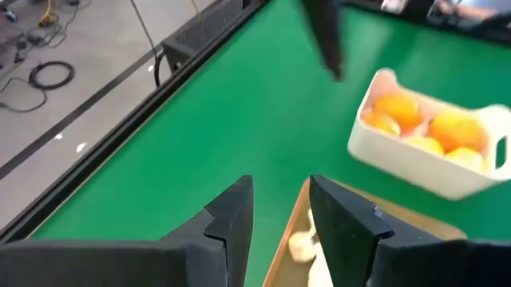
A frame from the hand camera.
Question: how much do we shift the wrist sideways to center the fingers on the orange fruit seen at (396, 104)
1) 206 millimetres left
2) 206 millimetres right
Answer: 2) 206 millimetres right

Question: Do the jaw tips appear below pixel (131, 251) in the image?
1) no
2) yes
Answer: 1) no

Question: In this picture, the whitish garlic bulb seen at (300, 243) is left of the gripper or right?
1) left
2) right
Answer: 2) right

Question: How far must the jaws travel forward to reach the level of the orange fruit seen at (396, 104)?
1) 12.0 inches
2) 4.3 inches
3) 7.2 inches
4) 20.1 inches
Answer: 1) 12.0 inches

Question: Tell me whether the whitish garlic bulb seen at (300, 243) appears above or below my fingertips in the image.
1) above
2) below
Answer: 2) below

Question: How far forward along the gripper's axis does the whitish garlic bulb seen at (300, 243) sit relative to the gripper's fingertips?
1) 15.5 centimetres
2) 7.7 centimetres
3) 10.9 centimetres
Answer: 1) 15.5 centimetres

